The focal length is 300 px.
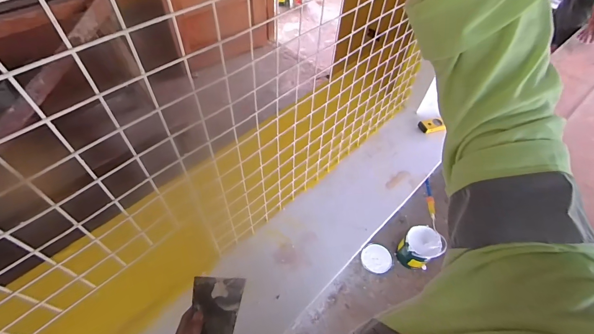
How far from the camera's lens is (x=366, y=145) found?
111.2cm

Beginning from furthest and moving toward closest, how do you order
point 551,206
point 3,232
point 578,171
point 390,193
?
1. point 578,171
2. point 390,193
3. point 3,232
4. point 551,206

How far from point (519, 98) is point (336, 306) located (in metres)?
1.483

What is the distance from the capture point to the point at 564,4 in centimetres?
202.2

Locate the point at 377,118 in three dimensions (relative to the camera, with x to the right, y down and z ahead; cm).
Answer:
(29.6, -17.9, 111.2)

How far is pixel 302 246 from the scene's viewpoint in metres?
0.868

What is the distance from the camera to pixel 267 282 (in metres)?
0.806

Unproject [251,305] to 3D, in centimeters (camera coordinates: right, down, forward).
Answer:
(-11.6, 35.7, 77.7)

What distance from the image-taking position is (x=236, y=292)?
0.488 m

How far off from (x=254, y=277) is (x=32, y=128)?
62.7 centimetres

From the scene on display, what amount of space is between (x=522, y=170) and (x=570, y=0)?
2672 millimetres

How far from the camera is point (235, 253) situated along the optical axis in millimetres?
853

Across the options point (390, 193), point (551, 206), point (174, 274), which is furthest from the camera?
point (390, 193)

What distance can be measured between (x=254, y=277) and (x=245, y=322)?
111 millimetres

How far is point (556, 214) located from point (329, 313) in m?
1.445

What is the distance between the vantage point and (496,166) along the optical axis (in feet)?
0.758

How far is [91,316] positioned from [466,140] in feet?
2.949

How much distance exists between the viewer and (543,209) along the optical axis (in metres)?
0.211

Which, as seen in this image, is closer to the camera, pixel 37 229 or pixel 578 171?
pixel 37 229

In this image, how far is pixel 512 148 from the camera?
0.221 meters

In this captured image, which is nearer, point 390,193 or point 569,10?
point 390,193

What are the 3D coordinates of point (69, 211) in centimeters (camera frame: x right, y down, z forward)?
(-30.1, 5.8, 39.8)

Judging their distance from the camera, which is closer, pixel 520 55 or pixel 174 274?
pixel 520 55
